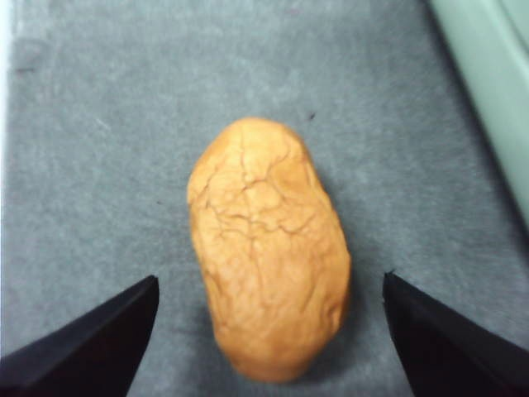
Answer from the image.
What distance is the potato from the camera at? Report lengths in cm. Digits only. Answer: 11.5
What planar move lines the claw up with the potato, no forward motion? Report lengths in cm. Answer: left 0.2 and up 2.0
